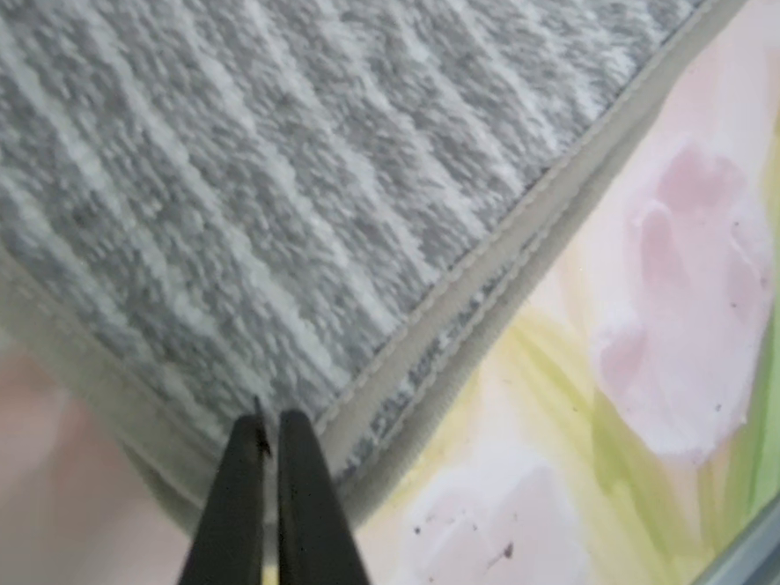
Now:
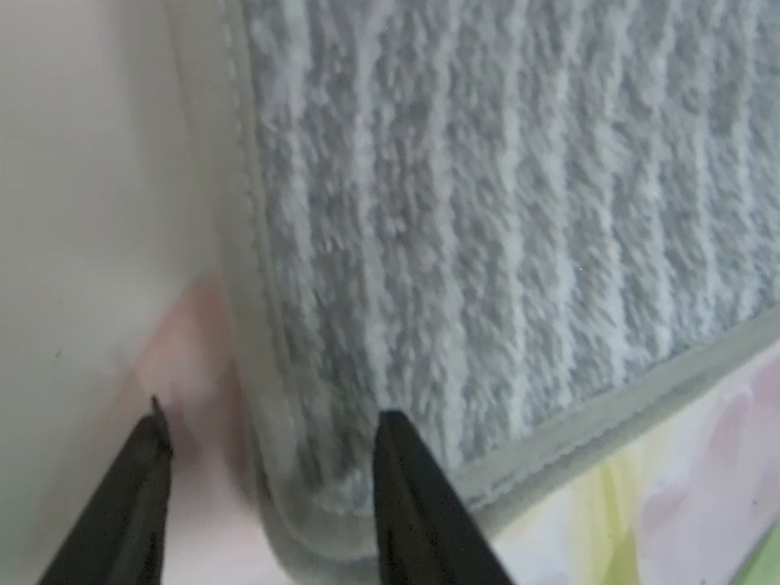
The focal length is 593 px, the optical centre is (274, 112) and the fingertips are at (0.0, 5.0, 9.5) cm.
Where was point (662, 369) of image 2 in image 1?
[529, 201]
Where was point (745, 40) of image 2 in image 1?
out of view
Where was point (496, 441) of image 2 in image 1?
[373, 344]
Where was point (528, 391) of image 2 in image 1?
[378, 285]
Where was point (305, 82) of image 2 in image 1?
out of view
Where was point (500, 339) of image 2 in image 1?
[309, 254]
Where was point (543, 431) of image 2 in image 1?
[427, 311]
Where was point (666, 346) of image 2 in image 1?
[516, 179]
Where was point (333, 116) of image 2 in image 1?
[35, 145]
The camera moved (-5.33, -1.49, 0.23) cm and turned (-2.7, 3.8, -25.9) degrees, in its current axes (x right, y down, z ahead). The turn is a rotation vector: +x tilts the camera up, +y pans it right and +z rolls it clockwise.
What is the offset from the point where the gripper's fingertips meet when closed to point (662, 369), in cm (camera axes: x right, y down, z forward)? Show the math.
Same point in image 1: (529, 201)
Lens distortion: small
Without the rotation = (529, 201) rotated by (2.7, -3.8, 25.9) degrees = (427, 262)
Disparity in x = 427 − 662 = -235 px
Pixels from centre = 427 − 274 = 153 px
Depth = (focal length × move right − pixels from centre × move ahead) / disparity = (593 × (-5.33) − 153 × 0.23) / (-235) = (-3160.69 − 35.19) / (-235) = -3195.88 / (-235) = 13.6 cm
Right of the camera ≈ 8.9 cm
Down from the camera ≈ 5.5 cm
Offset = (right, down, depth) − fingertips = (8.9, 5.5, 13.6) − (0.0, 5.0, 9.5) = (8.9, 0.5, 4.1) cm
Between the fingers? no
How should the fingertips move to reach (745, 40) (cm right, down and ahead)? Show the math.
Same point in image 1: out of view, so can't triangulate
Depth by eye ≈ 11.2 cm
Right of the camera = (x − centre x) × depth / focal length = (745 − 274) × 11.2 / 593 = 8.9 cm
Down from the camera = (y − centre y) × depth / focal length = (40 − 112) × 11.2 / 593 = -1.4 cm
Offset = (right, down, depth) − fingertips = (8.9, -1.4, 11.2) − (0.0, 5.0, 9.5) = (8.9, -6.4, 1.7) cm
Between the fingers? no
